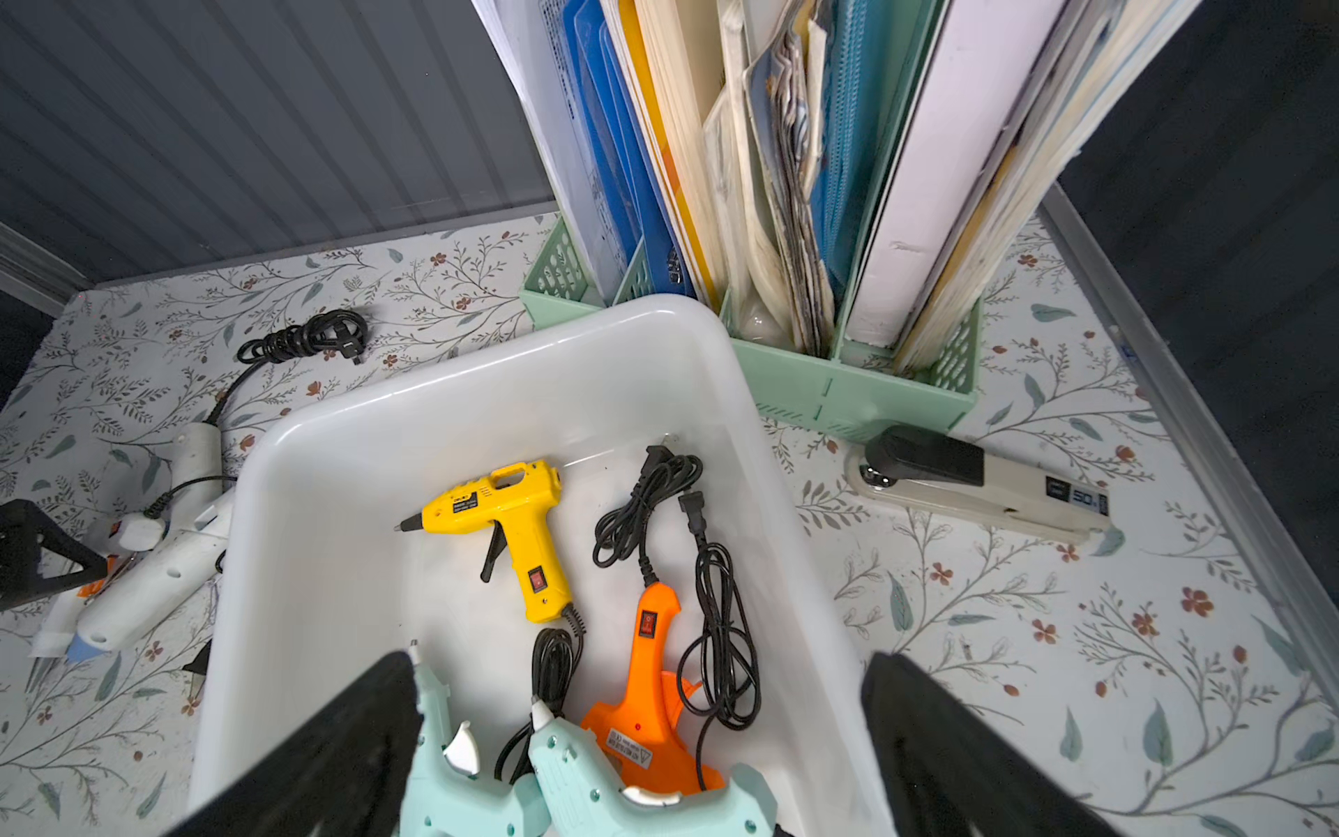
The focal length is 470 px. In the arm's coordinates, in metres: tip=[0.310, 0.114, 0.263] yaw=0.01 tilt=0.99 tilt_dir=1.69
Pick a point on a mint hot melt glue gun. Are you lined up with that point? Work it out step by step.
Mint hot melt glue gun: pixel (457, 803)
Where the gripper would land if it went straight down: (708, 691)
Offset right in the picture ≈ -0.142 m
Offset up in the picture ≈ -0.054 m
Picture right, in the arm's axes = (cos(yaw), sin(yaw)) = (cos(0.01), sin(0.01)) = (1.000, 0.010)
Picture up, in the arm's axes = (-sin(yaw), cos(yaw)) = (-0.010, 1.000)
Move = offset right · picture right + offset up · picture up = -0.142 · (1.000, 0.010) + (-0.054) · (-0.010, 1.000) = (-0.141, -0.055) m
New position = tip + move = (0.310, 0.114) + (-0.141, -0.055) = (0.169, 0.059) m
Distance to move = √((-0.141)² + (-0.055)²) = 0.151 m
Lined up (within 0.02 m)? 0.151 ≥ 0.02, so no
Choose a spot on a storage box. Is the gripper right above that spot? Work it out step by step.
Storage box: pixel (337, 588)
Where the gripper would land if it went straight down: (708, 691)
Offset right in the picture ≈ -0.240 m
Offset up in the picture ≈ 0.052 m
Picture right, in the arm's axes = (cos(yaw), sin(yaw)) = (cos(0.01), sin(0.01)) = (1.000, 0.010)
Picture up, in the arm's axes = (-sin(yaw), cos(yaw)) = (-0.010, 1.000)
Move = offset right · picture right + offset up · picture up = -0.240 · (1.000, 0.010) + 0.052 · (-0.010, 1.000) = (-0.241, 0.050) m
New position = tip + move = (0.310, 0.114) + (-0.241, 0.050) = (0.069, 0.164) m
Distance to move = √((-0.241)² + 0.050²) = 0.246 m
Lined up (within 0.02 m)? 0.246 ≥ 0.02, so no
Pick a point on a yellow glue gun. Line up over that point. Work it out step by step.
Yellow glue gun: pixel (513, 498)
Where the gripper would land if it went straight down: (708, 691)
Offset right in the picture ≈ -0.140 m
Offset up in the picture ≈ 0.118 m
Picture right, in the arm's axes = (cos(yaw), sin(yaw)) = (cos(0.01), sin(0.01)) = (1.000, 0.010)
Picture up, in the arm's axes = (-sin(yaw), cos(yaw)) = (-0.010, 1.000)
Move = offset right · picture right + offset up · picture up = -0.140 · (1.000, 0.010) + 0.118 · (-0.010, 1.000) = (-0.141, 0.117) m
New position = tip + move = (0.310, 0.114) + (-0.141, 0.117) = (0.169, 0.231) m
Distance to move = √((-0.141)² + 0.117²) = 0.183 m
Lined up before the move (within 0.02 m)? 0.183 ≥ 0.02, so no
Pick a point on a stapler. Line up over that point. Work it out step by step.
Stapler: pixel (918, 469)
Where the gripper would land if it went straight down: (708, 691)
Offset right in the picture ≈ 0.145 m
Offset up in the picture ≈ 0.120 m
Picture right, in the arm's axes = (cos(yaw), sin(yaw)) = (cos(0.01), sin(0.01)) = (1.000, 0.010)
Picture up, in the arm's axes = (-sin(yaw), cos(yaw)) = (-0.010, 1.000)
Move = offset right · picture right + offset up · picture up = 0.145 · (1.000, 0.010) + 0.120 · (-0.010, 1.000) = (0.144, 0.121) m
New position = tip + move = (0.310, 0.114) + (0.144, 0.121) = (0.454, 0.235) m
Distance to move = √(0.144² + 0.121²) = 0.188 m
Lined up before the move (within 0.02 m)? 0.188 ≥ 0.02, so no
